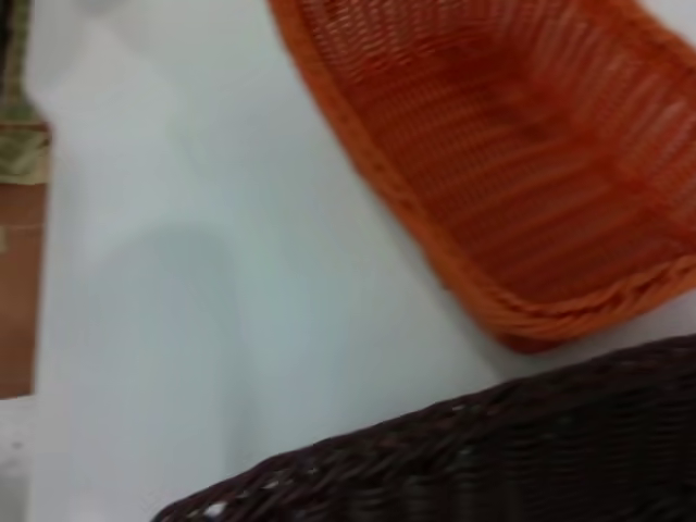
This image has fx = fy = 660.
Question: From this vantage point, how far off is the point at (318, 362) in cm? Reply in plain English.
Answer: 35.4 centimeters from the camera.

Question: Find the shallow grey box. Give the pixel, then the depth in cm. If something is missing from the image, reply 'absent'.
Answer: absent

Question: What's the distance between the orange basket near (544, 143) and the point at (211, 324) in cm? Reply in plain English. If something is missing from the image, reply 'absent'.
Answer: They're about 23.8 centimeters apart.

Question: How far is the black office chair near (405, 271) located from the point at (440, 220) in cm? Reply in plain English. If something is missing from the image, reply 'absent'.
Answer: absent

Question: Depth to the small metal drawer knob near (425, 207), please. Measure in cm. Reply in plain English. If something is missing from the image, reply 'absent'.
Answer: absent

